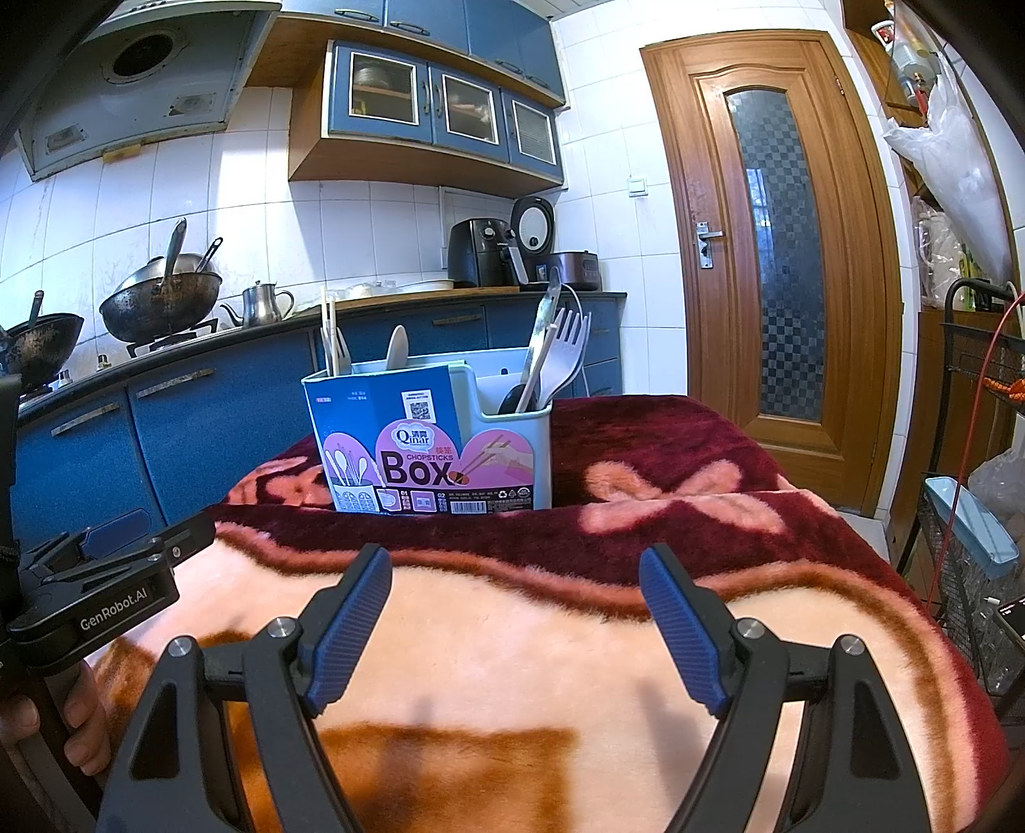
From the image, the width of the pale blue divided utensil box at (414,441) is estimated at 12.7cm.
